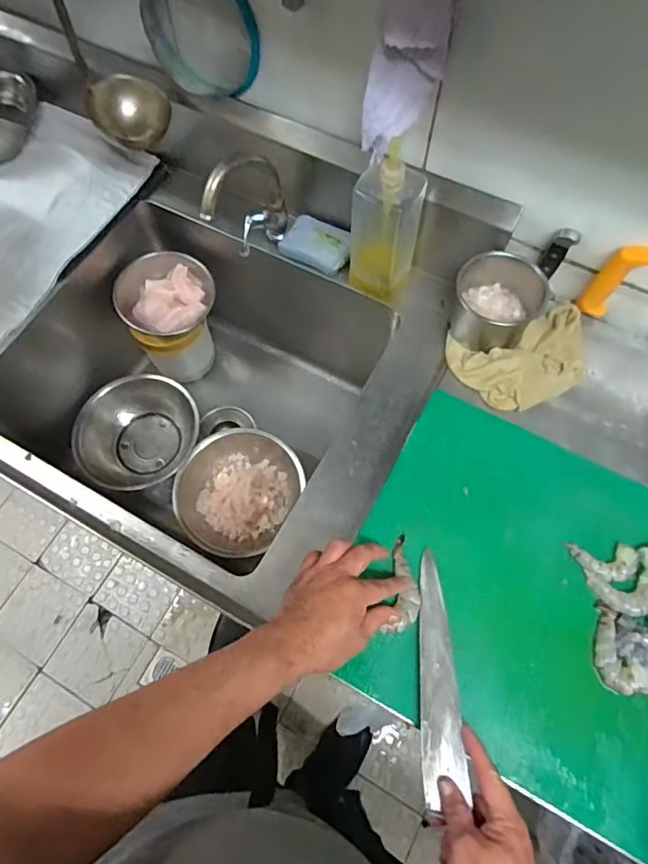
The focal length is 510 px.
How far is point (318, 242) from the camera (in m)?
0.822
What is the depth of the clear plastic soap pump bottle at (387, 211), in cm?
72.2
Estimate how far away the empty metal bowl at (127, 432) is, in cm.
103.7
